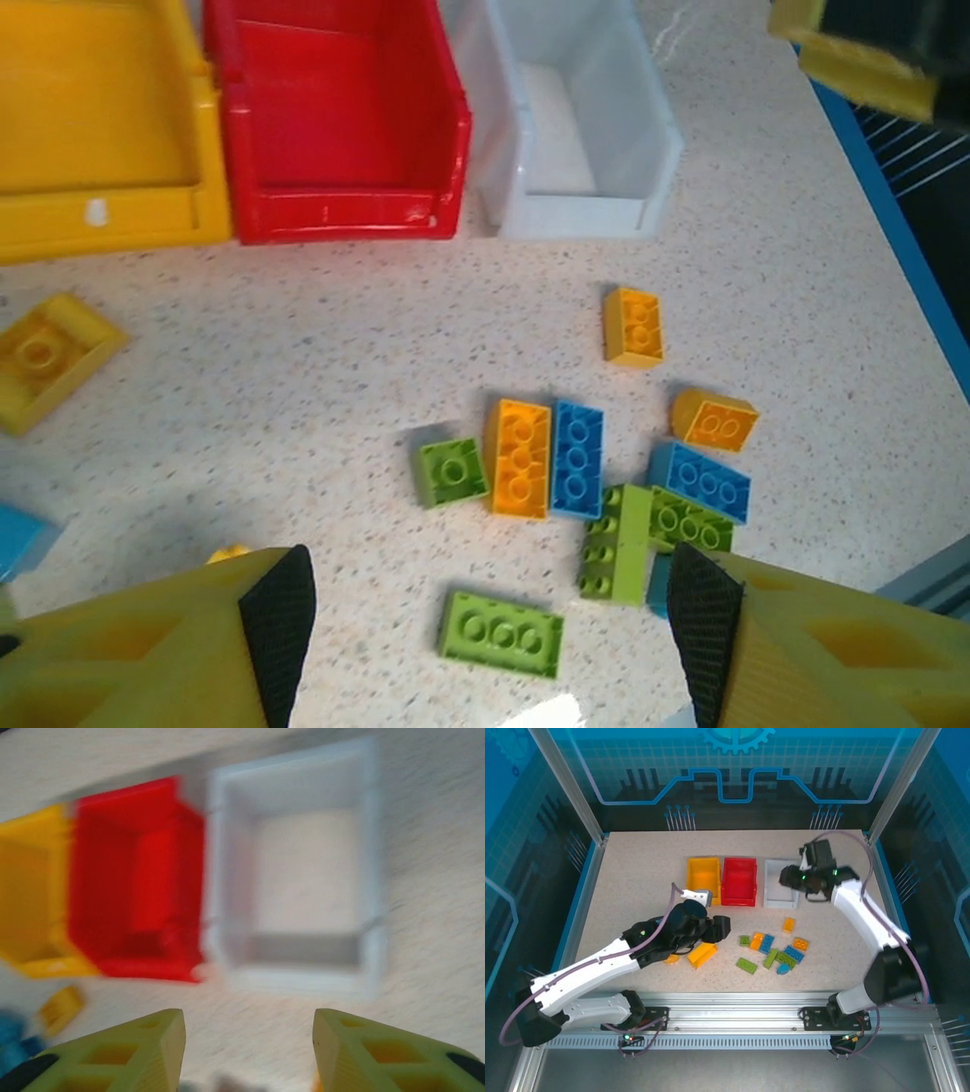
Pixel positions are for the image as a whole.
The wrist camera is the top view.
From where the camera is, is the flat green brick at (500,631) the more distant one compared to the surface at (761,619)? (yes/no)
Yes.
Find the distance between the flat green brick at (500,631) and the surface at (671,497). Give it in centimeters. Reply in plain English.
Taking depth into account, the flat green brick at (500,631) and the surface at (671,497) are 13.1 centimeters apart.
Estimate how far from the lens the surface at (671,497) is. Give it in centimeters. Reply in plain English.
The surface at (671,497) sits 35.6 centimeters from the camera.
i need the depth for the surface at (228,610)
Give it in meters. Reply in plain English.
The surface at (228,610) sits 0.068 meters from the camera.
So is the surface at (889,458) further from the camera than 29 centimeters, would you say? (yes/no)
Yes.
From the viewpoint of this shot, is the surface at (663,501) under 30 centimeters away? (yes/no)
No.
